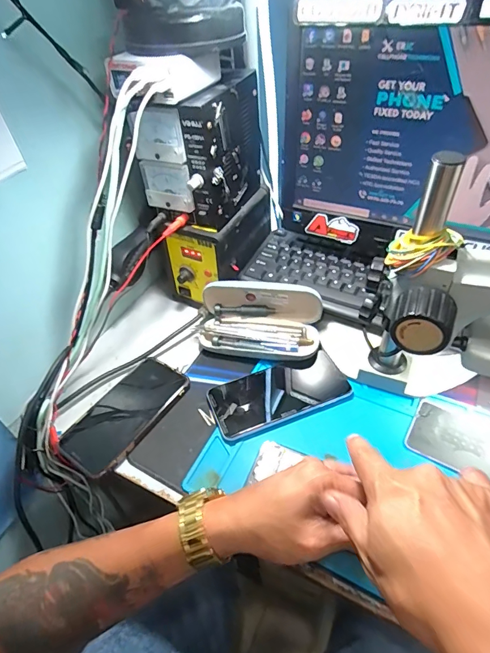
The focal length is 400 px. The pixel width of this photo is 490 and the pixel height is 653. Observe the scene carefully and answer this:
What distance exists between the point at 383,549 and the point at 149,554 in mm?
193

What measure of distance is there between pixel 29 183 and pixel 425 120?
0.416m

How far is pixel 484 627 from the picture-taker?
181 millimetres

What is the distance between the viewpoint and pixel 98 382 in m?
0.515

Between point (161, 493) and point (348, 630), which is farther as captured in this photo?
point (348, 630)

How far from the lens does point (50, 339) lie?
1.651 ft

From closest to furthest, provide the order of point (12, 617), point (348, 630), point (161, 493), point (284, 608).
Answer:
point (12, 617) → point (161, 493) → point (348, 630) → point (284, 608)

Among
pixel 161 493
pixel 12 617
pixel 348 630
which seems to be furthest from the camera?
pixel 348 630

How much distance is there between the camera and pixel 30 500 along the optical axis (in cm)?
54.0

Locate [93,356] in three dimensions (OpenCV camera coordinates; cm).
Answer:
(-21.1, 4.2, 55.4)

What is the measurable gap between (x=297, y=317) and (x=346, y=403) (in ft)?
0.436

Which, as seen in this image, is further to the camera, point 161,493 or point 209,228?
point 209,228

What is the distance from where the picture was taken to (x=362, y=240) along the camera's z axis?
540 millimetres

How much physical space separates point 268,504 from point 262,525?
0.015 m

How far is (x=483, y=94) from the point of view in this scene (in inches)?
15.36

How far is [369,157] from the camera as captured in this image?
0.474 meters

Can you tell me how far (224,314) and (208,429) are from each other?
0.168 m

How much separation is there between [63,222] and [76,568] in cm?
35.4

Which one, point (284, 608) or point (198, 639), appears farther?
point (284, 608)

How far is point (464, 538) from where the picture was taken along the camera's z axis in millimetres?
212

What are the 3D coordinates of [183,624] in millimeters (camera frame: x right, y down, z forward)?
(-79, 381, 508)

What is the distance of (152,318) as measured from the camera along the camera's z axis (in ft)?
2.020

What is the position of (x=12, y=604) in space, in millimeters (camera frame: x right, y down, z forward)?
(-185, 221, 313)
